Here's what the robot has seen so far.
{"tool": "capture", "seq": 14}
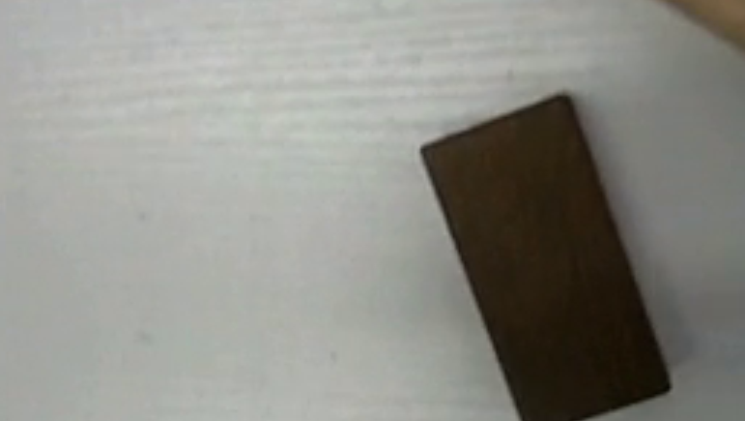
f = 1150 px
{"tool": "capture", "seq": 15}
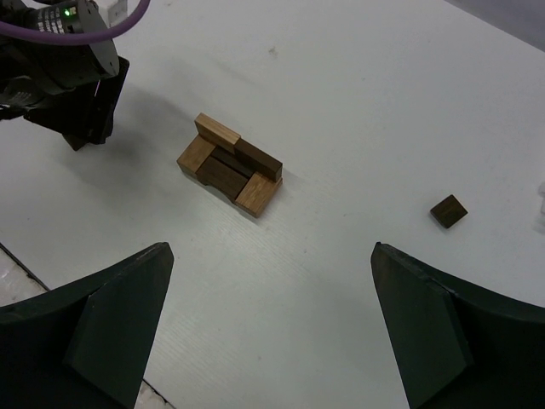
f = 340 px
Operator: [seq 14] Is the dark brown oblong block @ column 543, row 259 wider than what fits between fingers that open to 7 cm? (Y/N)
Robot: N.
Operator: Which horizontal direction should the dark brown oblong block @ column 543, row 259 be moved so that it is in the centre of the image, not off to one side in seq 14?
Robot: Left.
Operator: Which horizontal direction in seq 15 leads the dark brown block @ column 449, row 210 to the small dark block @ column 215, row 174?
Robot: Left.
